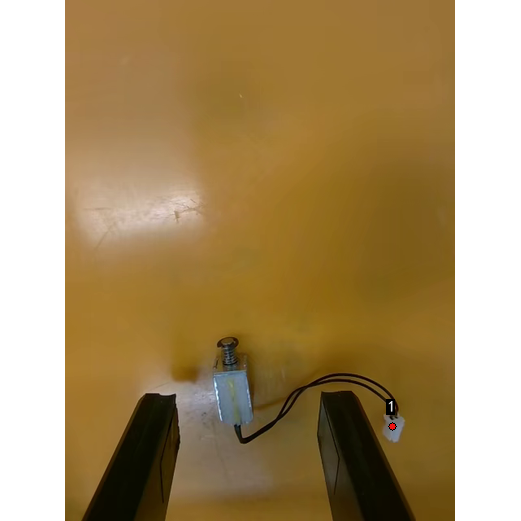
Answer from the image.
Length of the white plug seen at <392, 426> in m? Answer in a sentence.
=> Measured along its longest side, the white plug seen at <392, 426> is about 0.01 m.
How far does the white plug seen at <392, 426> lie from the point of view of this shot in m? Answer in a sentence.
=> The white plug seen at <392, 426> appears at a camera distance of 0.11 m.
